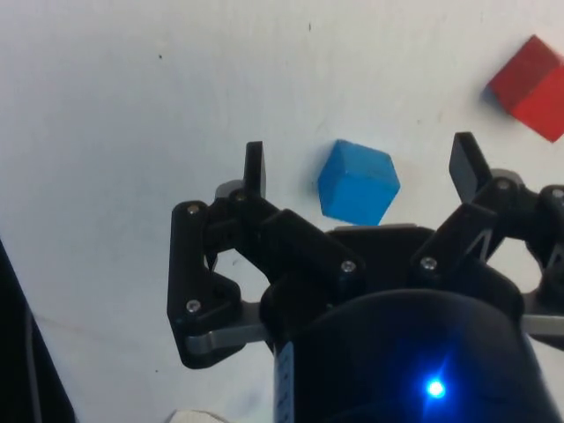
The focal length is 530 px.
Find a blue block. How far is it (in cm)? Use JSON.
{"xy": [357, 182], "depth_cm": 42.6}
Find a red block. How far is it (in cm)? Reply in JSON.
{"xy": [533, 86], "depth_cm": 38.3}
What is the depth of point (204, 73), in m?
0.414
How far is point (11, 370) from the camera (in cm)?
61.8
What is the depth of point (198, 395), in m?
0.698
